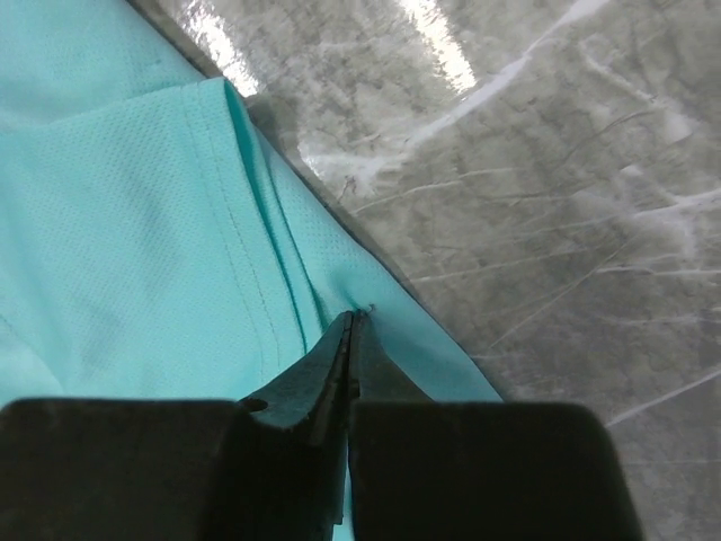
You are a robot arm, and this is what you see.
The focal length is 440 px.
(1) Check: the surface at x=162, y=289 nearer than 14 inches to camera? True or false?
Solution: True.
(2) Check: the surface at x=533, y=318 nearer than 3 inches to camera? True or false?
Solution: False.
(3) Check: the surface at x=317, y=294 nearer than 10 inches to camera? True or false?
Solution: True.
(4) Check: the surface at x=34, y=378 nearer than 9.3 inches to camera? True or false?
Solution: True.
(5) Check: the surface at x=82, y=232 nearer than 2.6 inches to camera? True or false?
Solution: False.
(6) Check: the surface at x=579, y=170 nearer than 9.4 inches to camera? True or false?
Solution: True.
